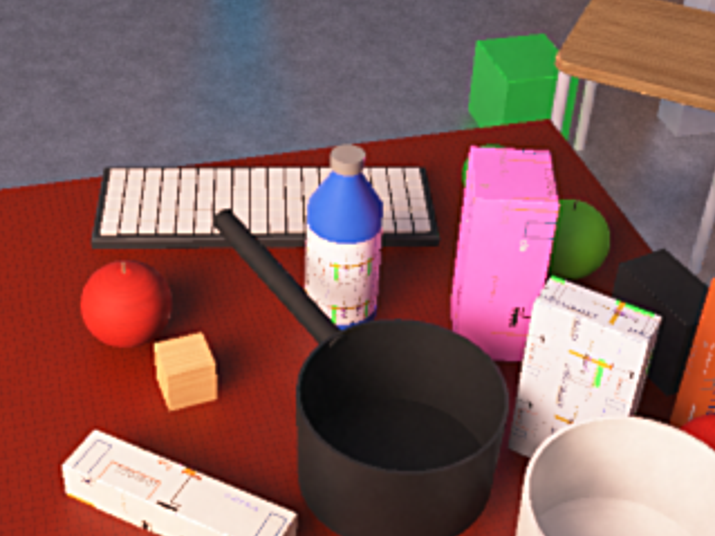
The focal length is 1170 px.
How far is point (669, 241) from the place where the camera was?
9.229 feet

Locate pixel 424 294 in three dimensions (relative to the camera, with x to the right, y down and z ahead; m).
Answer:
(0.068, 0.027, 1.174)

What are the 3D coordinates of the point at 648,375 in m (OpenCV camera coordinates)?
(0.272, 0.100, 1.093)

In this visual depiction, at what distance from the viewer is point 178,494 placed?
92.3cm

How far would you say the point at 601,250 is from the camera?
1.163m

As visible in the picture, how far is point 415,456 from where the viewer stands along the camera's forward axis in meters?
1.006

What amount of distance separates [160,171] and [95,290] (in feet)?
0.859

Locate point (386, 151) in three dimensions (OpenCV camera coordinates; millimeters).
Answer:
(35, -137, 1367)

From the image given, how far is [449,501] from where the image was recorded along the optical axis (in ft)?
2.976

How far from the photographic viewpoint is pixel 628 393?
0.918m

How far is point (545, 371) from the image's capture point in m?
0.949

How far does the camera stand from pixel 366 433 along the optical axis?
102.3 centimetres

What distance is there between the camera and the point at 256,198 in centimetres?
125.8
